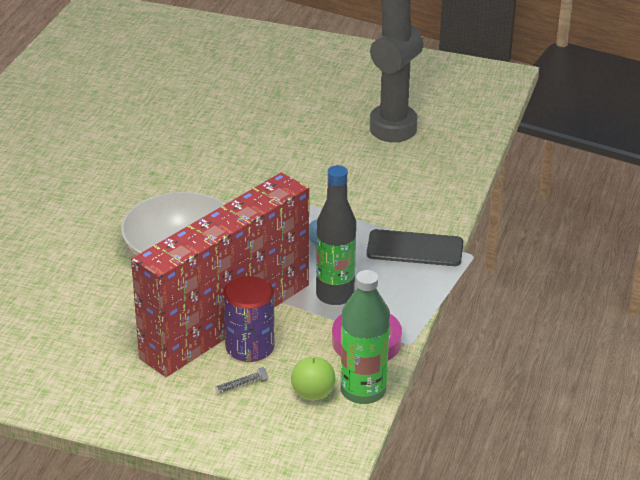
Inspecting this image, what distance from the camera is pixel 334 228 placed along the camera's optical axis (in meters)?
2.309

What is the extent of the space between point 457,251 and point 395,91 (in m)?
0.369

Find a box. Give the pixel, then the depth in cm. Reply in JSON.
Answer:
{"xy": [212, 261], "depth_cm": 221.9}

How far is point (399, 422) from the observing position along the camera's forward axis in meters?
3.482

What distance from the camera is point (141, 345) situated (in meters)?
2.265

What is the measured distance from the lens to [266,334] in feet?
7.430

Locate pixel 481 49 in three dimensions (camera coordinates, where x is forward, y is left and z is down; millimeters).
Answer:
(4743, -495, -584)

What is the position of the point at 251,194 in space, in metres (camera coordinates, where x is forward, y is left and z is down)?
(2.302, 0.102, -0.068)

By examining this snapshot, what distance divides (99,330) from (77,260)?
0.595 ft

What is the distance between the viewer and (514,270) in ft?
12.899

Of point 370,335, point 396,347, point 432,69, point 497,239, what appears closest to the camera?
point 370,335

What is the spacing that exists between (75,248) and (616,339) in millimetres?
1660

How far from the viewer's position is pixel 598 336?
3728mm

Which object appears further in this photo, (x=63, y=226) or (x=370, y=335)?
(x=63, y=226)

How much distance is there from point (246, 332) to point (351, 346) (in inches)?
6.90

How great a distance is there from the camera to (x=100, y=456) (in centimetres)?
215.6

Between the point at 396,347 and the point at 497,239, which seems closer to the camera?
the point at 396,347

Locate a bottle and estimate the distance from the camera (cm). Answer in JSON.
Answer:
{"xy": [365, 342], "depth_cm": 214.8}

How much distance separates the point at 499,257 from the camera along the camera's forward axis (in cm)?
397.4
